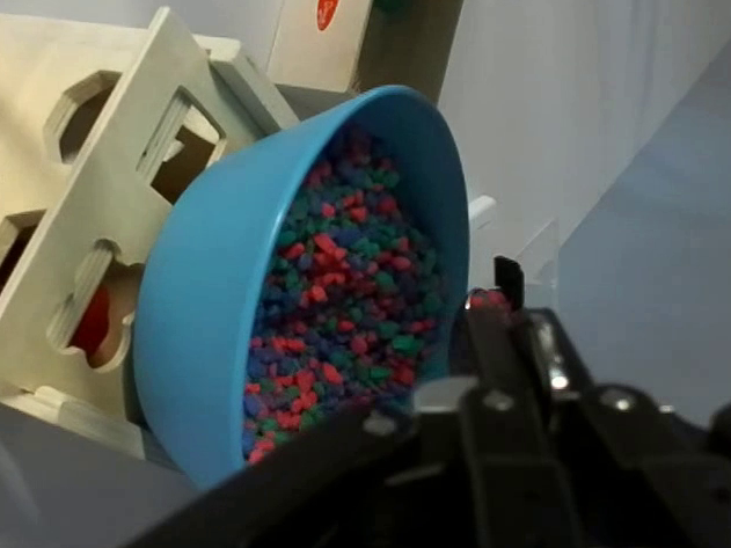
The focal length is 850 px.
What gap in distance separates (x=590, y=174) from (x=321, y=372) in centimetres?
102.3

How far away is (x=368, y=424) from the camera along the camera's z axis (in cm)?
11.9

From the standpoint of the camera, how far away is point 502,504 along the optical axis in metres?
0.096

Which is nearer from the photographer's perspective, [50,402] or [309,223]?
[50,402]

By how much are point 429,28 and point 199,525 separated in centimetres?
56.9

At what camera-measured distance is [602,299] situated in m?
1.130

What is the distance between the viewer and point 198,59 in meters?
0.287

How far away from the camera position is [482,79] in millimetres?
837

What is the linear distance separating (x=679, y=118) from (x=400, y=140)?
1.548 metres

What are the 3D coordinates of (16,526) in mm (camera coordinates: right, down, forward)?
(-174, 126, 426)

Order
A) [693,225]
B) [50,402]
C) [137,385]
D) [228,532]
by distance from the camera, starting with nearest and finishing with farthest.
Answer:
[228,532] → [50,402] → [137,385] → [693,225]

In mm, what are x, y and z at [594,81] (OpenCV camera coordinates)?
(322, -271, 1192)

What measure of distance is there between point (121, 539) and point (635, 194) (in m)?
1.124

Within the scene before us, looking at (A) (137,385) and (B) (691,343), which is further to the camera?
(B) (691,343)

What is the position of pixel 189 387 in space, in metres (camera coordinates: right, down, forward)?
(-0.050, 0.032, 0.241)

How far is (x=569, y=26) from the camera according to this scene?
103.7cm

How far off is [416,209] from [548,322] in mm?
198

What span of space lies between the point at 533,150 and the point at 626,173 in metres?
0.516

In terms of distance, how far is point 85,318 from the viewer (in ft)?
0.934

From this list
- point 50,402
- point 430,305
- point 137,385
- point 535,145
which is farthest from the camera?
point 535,145

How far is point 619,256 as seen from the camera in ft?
4.027

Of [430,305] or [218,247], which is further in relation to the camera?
[430,305]

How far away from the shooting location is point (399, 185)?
13.54 inches
